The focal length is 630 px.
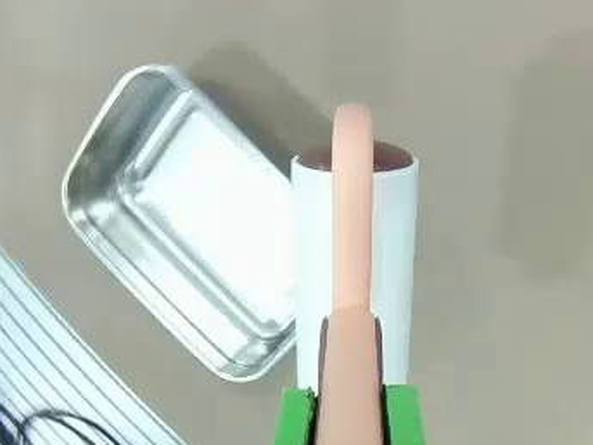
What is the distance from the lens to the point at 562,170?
0.341 m

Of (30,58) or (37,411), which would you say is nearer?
(30,58)

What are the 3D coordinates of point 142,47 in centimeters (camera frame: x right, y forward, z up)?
(-11.0, 42.4, 12.3)

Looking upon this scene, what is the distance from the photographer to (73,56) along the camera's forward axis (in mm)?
447

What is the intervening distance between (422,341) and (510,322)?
0.192ft

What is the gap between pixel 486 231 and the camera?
36.5 centimetres

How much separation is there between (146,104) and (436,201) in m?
0.197

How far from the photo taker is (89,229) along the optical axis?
0.406 m

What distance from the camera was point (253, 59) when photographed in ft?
1.301

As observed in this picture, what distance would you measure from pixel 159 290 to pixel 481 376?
0.219 m

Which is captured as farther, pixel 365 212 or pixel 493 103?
pixel 493 103

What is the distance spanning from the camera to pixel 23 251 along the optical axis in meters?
0.504

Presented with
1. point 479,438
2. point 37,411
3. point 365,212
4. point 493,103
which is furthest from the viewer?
point 37,411

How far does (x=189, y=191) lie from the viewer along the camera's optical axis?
0.432 metres

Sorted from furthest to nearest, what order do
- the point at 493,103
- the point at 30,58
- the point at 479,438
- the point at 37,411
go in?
the point at 37,411, the point at 30,58, the point at 479,438, the point at 493,103

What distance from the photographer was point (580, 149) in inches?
13.21

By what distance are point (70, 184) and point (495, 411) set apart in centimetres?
31.8

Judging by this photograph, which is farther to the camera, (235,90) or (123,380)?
(123,380)

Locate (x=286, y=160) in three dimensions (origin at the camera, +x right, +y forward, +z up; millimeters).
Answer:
(-7, 403, 40)

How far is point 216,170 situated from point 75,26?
0.534ft

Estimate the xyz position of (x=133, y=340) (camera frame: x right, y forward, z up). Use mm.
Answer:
(-129, 478, -90)

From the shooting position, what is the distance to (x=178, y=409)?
0.476m

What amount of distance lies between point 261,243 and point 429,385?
146 mm
